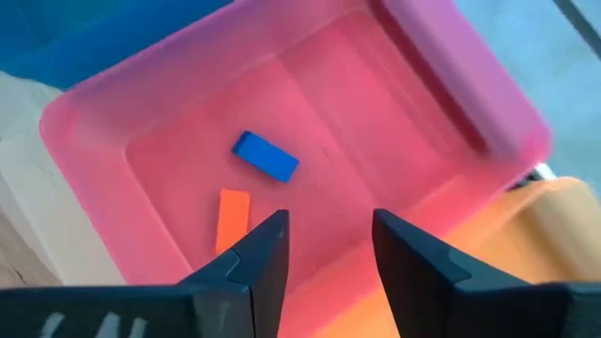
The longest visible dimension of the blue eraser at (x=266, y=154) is five centimetres.
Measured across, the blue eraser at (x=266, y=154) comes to two centimetres.
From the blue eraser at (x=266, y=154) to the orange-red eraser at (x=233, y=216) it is five centimetres.
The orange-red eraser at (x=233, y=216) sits twenty-two centimetres from the camera.
